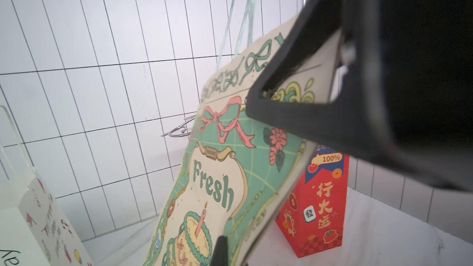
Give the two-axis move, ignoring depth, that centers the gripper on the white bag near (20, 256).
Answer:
Left 23.9cm / down 12.4cm
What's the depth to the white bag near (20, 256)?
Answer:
21.6cm
